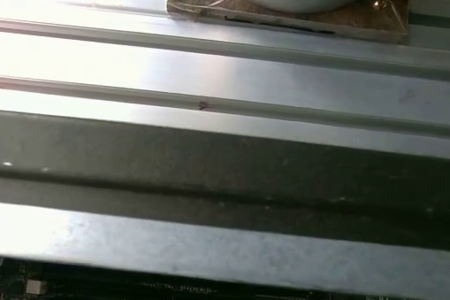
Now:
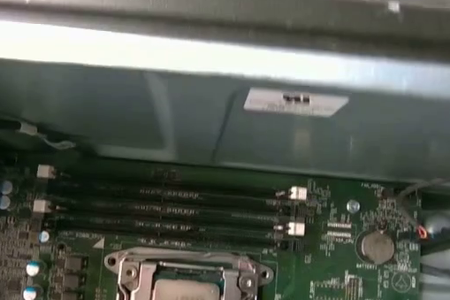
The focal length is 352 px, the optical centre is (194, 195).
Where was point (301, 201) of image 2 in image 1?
hidden
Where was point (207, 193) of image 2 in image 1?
hidden
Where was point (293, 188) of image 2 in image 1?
hidden
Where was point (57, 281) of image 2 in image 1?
out of view
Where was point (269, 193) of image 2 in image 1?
hidden
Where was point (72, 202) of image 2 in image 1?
[72, 277]
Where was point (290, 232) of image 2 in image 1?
out of view
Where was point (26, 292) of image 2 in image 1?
out of view
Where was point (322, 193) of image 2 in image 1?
hidden
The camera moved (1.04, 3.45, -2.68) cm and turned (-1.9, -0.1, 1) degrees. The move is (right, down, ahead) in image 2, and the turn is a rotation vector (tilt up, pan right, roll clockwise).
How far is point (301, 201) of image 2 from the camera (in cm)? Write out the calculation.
In image 1: hidden, so can't triangulate
Depth: about 20.4 cm
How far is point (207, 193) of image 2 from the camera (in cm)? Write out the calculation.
In image 1: hidden, so can't triangulate
Depth: about 21.7 cm
